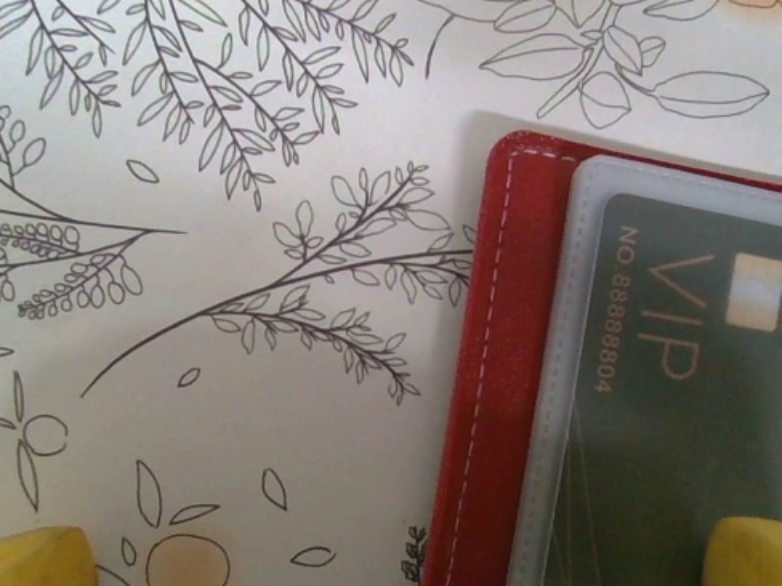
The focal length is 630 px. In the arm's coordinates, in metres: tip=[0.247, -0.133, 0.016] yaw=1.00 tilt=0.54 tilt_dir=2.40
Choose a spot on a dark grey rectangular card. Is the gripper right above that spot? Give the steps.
Dark grey rectangular card: pixel (728, 377)
Where the gripper would land: (398, 541)
Error right in the image ≈ 0.049 m
Error up in the image ≈ 0.026 m
Image right, in the arm's axes = (cos(yaw), sin(yaw)) = (cos(1.00), sin(1.00)) = (0.540, 0.841)
Image up, in the arm's axes = (-sin(yaw), cos(yaw)) = (-0.841, 0.540)
Move = error right · image right + error up · image up = 0.049 · (0.540, 0.841) + 0.026 · (-0.841, 0.540) = (0.005, 0.055) m
Target = tip + move = (0.247, -0.133) + (0.005, 0.055) = (0.252, -0.078) m
Length of the move = √(0.005² + 0.055²) = 0.055 m
Lined up (within 0.02 m)? 0.055 ≥ 0.02, so no
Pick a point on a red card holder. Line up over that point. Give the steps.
Red card holder: pixel (532, 165)
Where the gripper would land: (398, 541)
Error right in the image ≈ 0.021 m
Error up in the image ≈ 0.058 m
Image right, in the arm's axes = (cos(yaw), sin(yaw)) = (cos(1.00), sin(1.00)) = (0.540, 0.841)
Image up, in the arm's axes = (-sin(yaw), cos(yaw)) = (-0.841, 0.540)
Move = error right · image right + error up · image up = 0.021 · (0.540, 0.841) + 0.058 · (-0.841, 0.540) = (-0.037, 0.049) m
Target = tip + move = (0.247, -0.133) + (-0.037, 0.049) = (0.210, -0.084) m
Length of the move = √((-0.037)² + 0.049²) = 0.061 m
Lined up before the move (within 0.02 m)? 0.061 ≥ 0.02, so no
